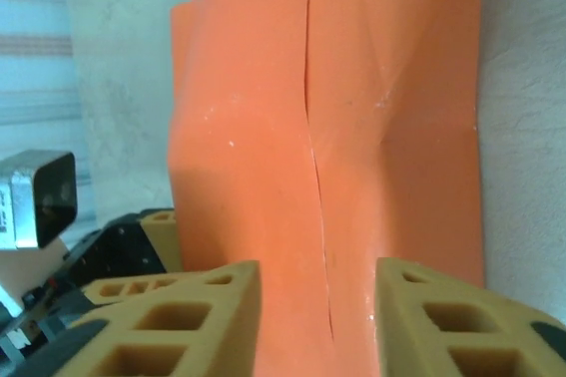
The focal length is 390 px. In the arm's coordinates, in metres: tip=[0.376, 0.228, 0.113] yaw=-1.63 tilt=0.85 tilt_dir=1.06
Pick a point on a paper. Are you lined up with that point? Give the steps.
Paper: at (379, 98)
Where the gripper would land if lowered straight down: (494, 193)
Gap right in the image ≈ -0.017 m
Gap up in the image ≈ 0.041 m
Image right, in the arm's axes = (cos(yaw), sin(yaw)) = (cos(-1.63), sin(-1.63)) = (-0.059, -0.998)
Image up, in the arm's axes = (-sin(yaw), cos(yaw)) = (0.998, -0.059)
Move = gap right · image right + gap up · image up = -0.017 · (-0.059, -0.998) + 0.041 · (0.998, -0.059) = (0.042, 0.015) m
Goal = tip + move = (0.376, 0.228) + (0.042, 0.015) = (0.418, 0.243) m
Distance to move = √(0.042² + 0.015²) = 0.045 m
Lined up (within 0.02 m)? 0.045 ≥ 0.02, so no
